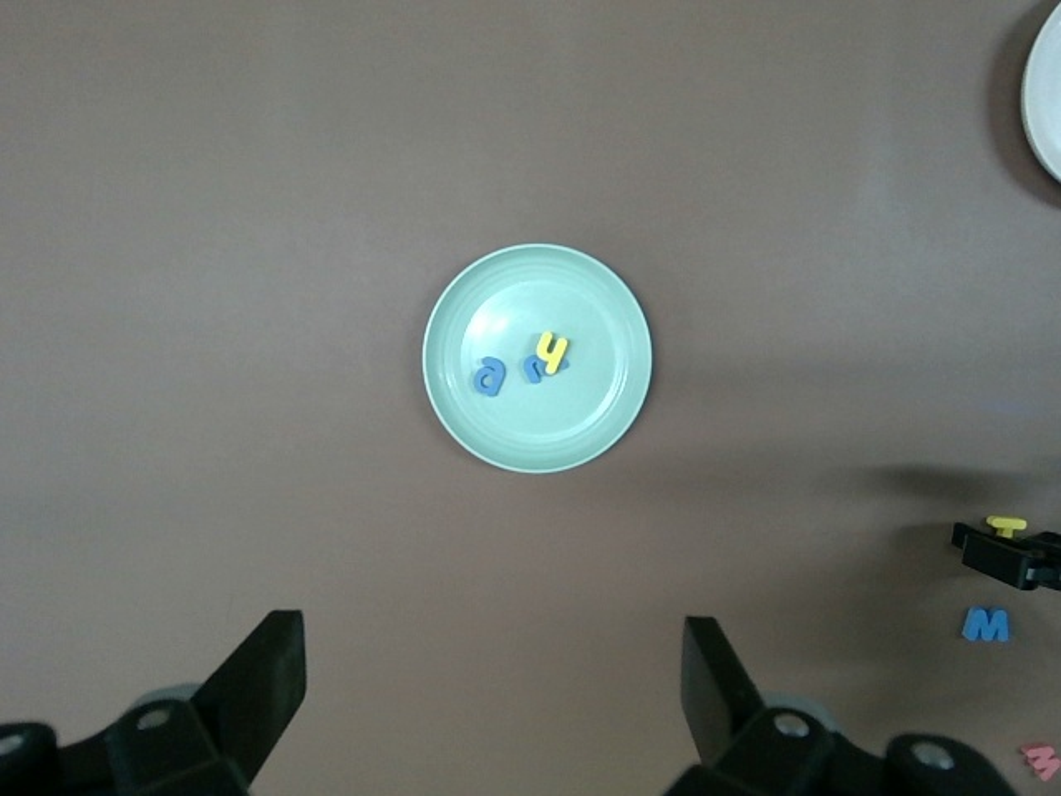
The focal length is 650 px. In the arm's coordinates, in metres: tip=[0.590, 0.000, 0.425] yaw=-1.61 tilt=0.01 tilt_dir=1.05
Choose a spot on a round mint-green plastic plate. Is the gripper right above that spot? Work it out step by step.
Round mint-green plastic plate: pixel (554, 423)
Spot straight below the gripper: (529, 435)
Gap right in the image ≈ 0.023 m
Gap up in the image ≈ 0.011 m
Image right, in the arm's axes = (cos(yaw), sin(yaw)) = (cos(-1.61), sin(-1.61)) = (-0.039, -0.999)
Image up, in the arm's axes = (-sin(yaw), cos(yaw)) = (0.999, -0.039)
Move = gap right × image right + gap up × image up = 0.023 × (-0.039, -0.999) + 0.011 × (0.999, -0.039) = (0.010, -0.023) m
New position = tip + move = (0.590, 0.000) + (0.010, -0.023) = (0.600, -0.023) m
Distance to move = √(0.010² + (-0.023)²) = 0.025 m
Lined up (within 0.02 m)? 0.025 ≥ 0.02, so no
